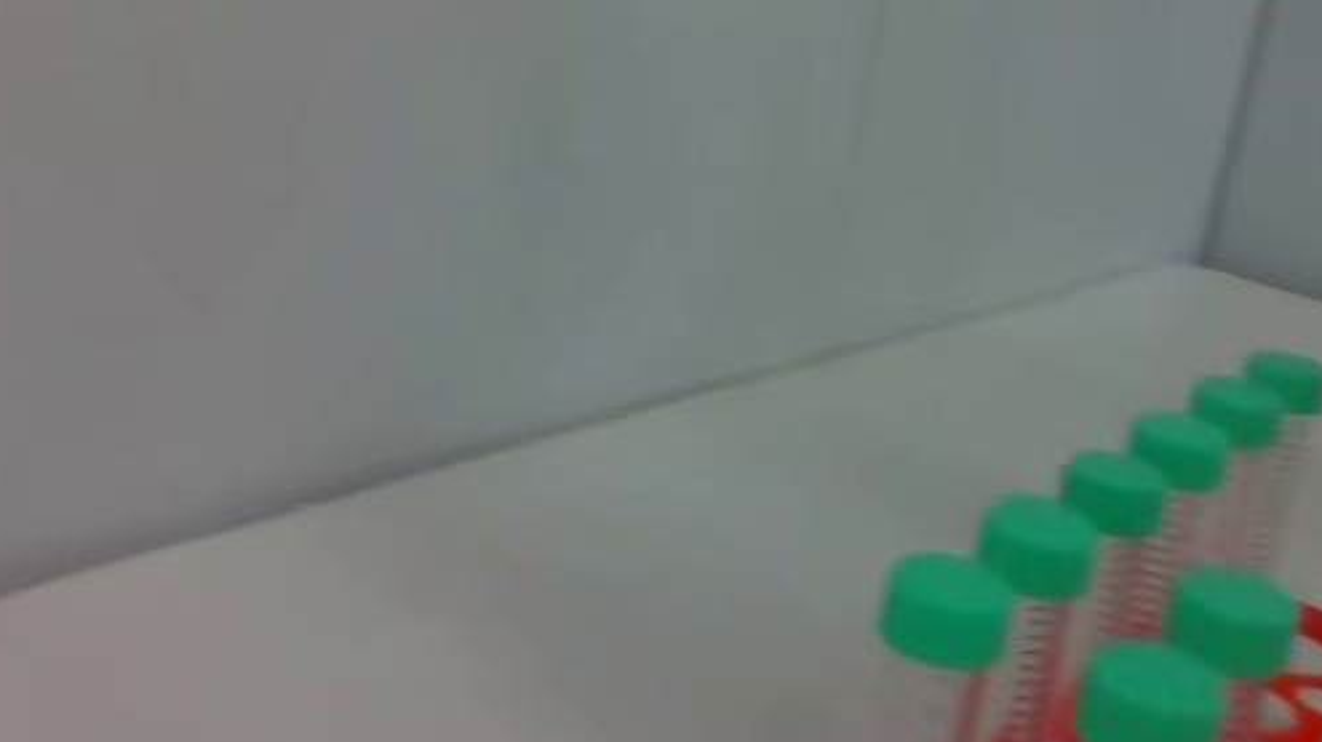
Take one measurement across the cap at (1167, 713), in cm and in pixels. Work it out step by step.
Actual size ~ 2.0 cm
Edge pixels: (1086, 686), (1220, 731)
Size in the image = sqrt((1220 - 1086)**2 + (731 - 686)**2) = 141 px
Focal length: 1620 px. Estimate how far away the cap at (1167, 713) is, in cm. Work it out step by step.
Distance = focal length * actual size / size in the image = 1620 * 2.0 / 141 = 23.0 cm
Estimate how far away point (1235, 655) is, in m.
0.273
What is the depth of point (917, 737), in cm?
27.0
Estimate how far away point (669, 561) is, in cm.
52.2
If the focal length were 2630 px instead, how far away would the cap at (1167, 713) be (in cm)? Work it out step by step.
Distance = focal length * actual size / size in the image = 2630 * 2.0 / 141 = 37.3 cm
